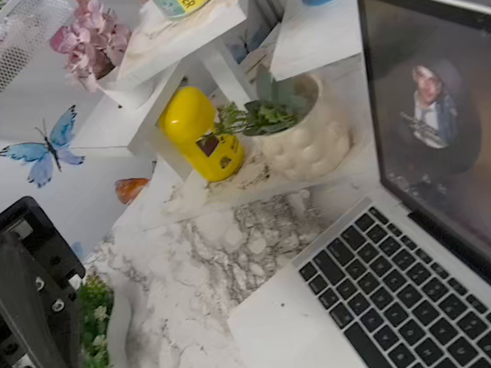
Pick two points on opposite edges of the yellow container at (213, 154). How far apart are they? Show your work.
True span: about 12.6 cm
Opposite edges: (172, 98), (231, 174)
Span in pixels = sqrt((231 - 172)^2 + (174 - 98)^2) = 96 px
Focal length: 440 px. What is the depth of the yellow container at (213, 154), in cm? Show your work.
Distance = focal length * true span / span in pixels = 440 * 12.6 / 96 = 57.8 cm
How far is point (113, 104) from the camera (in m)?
0.607
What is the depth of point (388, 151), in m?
0.404
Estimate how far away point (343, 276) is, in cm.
42.5
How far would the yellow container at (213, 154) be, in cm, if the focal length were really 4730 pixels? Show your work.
Distance = focal length * true span / span in pixels = 4730 * 12.6 / 96 = 620.8 cm
